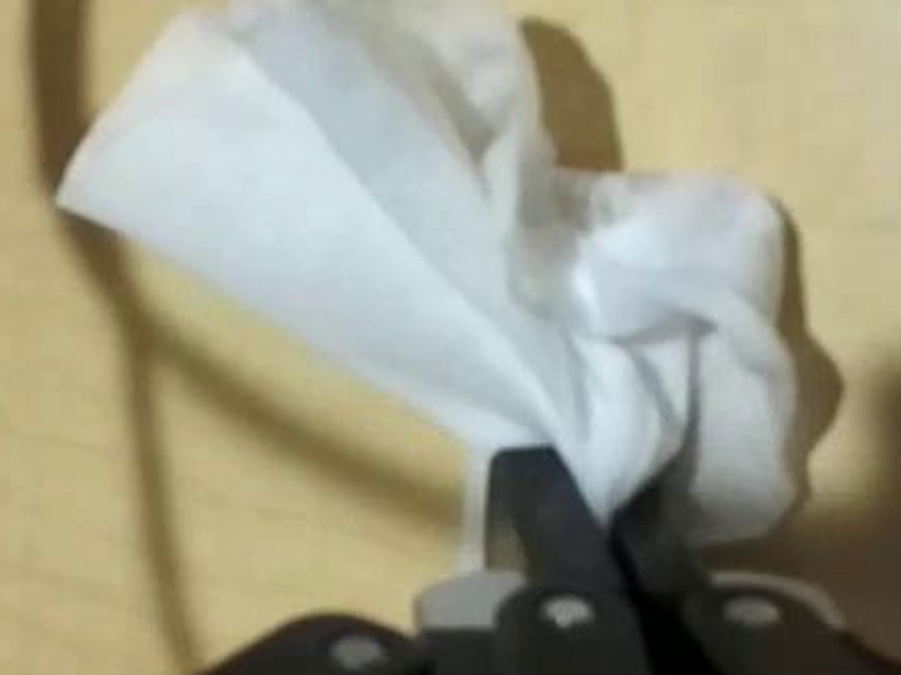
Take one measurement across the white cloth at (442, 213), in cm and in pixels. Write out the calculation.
True size ≈ 8.2 cm
Edge pixels: (171, 24), (802, 464)
Size in the image = √((802 - 171)² + (464 - 24)²) = 769 px
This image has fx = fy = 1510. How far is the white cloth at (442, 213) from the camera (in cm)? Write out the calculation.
Depth = focal length × true size / size in the image = 1510 × 8.2 / 769 = 16.1 cm
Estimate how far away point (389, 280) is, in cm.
15.7
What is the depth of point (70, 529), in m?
0.227
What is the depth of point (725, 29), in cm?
16.2
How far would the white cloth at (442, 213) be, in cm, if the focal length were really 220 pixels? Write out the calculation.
Depth = focal length × true size / size in the image = 220 × 8.2 / 769 = 2.3 cm
